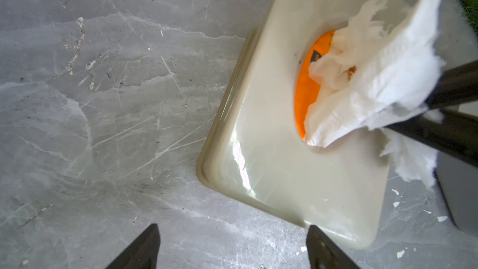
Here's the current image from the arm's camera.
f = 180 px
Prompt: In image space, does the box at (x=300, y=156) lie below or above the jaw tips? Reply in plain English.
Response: The box at (x=300, y=156) appears above the jaw tips in the frame.

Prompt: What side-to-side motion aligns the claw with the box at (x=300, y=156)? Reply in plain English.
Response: That's 4.3 cm right.

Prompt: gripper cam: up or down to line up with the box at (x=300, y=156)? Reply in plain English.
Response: Go up.

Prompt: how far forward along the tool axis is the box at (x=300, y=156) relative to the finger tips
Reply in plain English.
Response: 3.0 cm from the fingertips.

